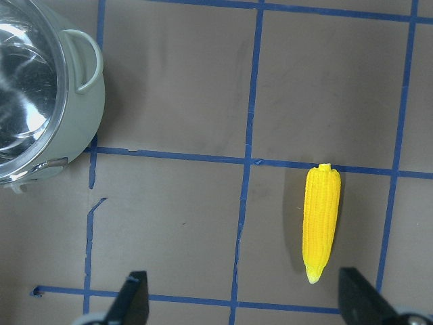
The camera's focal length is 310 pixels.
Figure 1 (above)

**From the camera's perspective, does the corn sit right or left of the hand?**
Right.

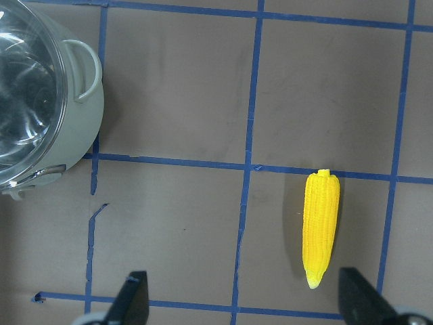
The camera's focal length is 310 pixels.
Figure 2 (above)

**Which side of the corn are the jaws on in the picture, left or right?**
Left.

